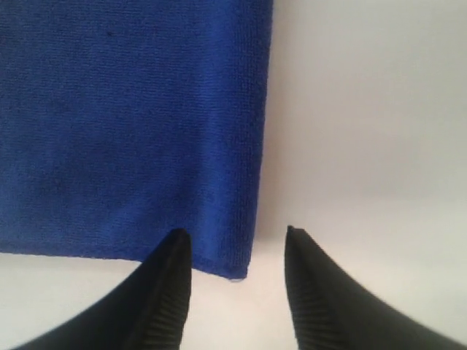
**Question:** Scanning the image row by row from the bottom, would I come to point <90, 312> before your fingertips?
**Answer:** yes

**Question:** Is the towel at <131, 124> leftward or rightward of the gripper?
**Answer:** left

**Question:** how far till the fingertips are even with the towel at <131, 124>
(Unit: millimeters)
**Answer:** 43

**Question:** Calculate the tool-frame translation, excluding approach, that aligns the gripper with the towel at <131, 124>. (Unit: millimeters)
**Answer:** left 43, up 33

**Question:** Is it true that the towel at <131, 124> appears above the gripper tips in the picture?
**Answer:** yes

